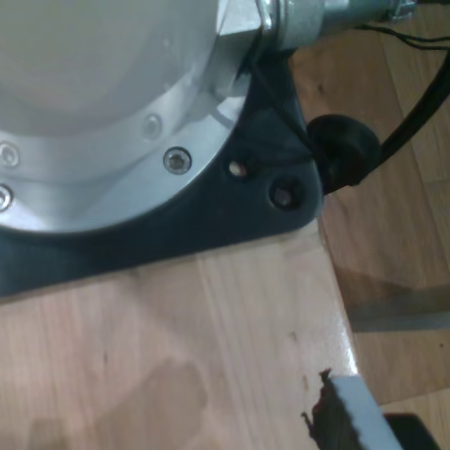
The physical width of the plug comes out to 2.0 cm.
